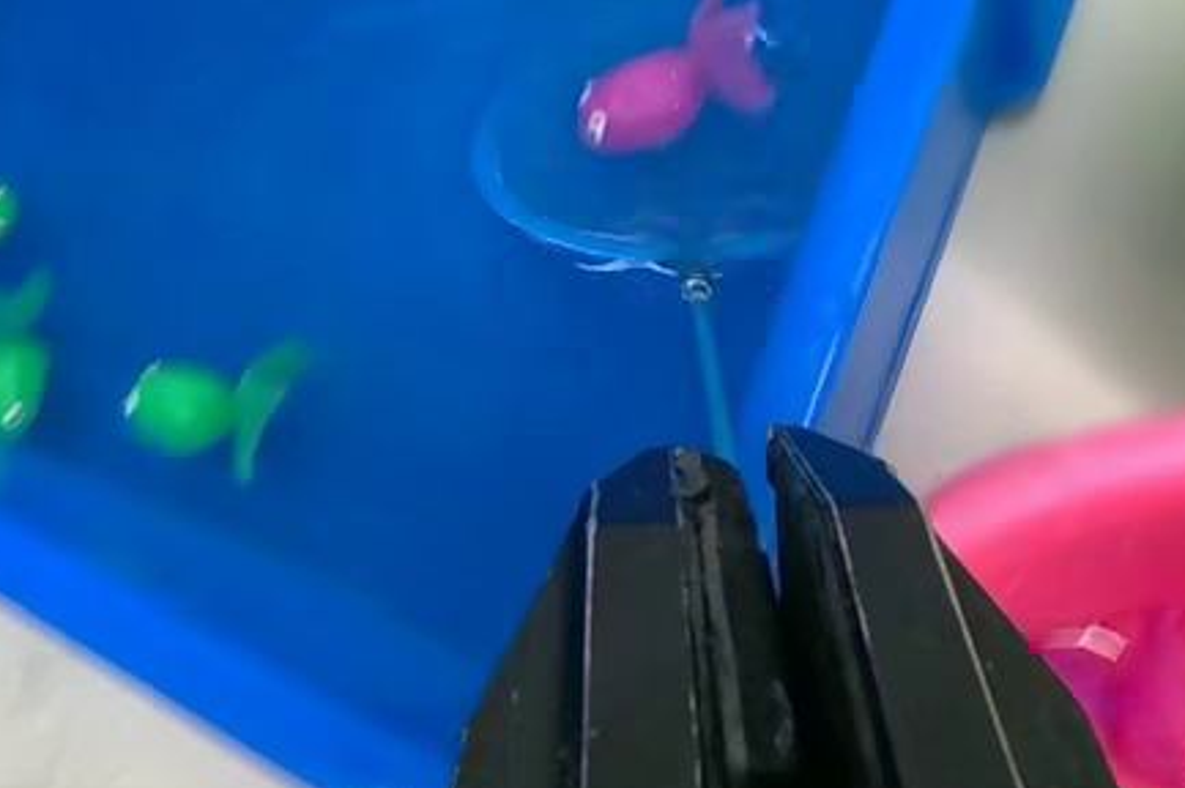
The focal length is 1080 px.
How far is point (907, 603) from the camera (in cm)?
6.6
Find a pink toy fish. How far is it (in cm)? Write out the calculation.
Position in the image: (639, 105)
Opposite edges: (607, 153), (758, 31)
Apparent size = sqrt((758 - 607)^2 + (153 - 31)^2) = 194 px
Real size ≈ 3.6 cm
Depth = focal length * real size / apparent size = 1080 * 3.6 / 194 = 20.0 cm
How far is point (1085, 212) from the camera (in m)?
0.197
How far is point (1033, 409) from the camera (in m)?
0.191
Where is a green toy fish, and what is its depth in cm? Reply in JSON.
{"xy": [181, 406], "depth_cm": 20.8}
